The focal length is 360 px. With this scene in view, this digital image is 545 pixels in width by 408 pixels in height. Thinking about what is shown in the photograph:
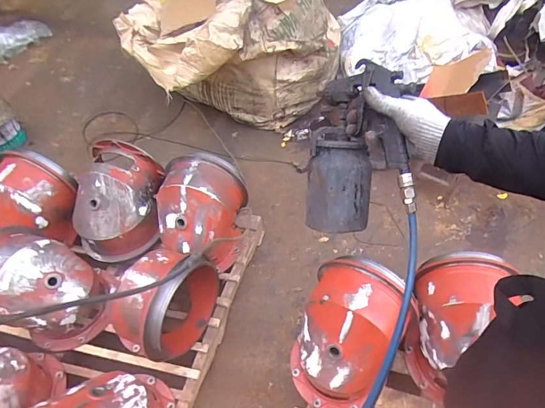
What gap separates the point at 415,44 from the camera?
6.663ft

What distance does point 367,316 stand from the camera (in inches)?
39.96

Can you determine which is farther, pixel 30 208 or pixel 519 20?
pixel 519 20

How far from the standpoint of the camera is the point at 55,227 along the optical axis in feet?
5.14

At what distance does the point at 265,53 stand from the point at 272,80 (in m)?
0.21

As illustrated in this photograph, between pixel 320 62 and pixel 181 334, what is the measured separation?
142.6 centimetres

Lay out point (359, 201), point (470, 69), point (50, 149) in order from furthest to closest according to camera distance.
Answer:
1. point (50, 149)
2. point (470, 69)
3. point (359, 201)

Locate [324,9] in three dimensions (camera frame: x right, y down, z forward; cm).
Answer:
(28.6, -105.4, 195.4)

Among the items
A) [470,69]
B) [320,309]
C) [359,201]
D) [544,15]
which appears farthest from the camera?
[544,15]

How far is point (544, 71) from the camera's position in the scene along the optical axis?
6.323 ft

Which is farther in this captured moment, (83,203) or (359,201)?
(83,203)

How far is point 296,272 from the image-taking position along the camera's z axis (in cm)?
161.9

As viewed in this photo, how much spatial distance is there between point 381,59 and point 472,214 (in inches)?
40.13

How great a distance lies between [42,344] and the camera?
137.6 cm

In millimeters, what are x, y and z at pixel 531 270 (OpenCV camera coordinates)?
(1158, 300, 1541)

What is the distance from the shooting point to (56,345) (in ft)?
4.54

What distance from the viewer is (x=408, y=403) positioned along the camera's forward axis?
112.7 centimetres

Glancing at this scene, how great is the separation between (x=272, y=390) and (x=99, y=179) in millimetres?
1034

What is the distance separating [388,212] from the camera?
5.731 ft

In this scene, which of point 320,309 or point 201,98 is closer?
point 320,309

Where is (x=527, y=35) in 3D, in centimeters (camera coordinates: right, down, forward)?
(148.5, -98.6, 200.9)

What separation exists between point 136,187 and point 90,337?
1.908ft

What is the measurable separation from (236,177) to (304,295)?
1.926 feet
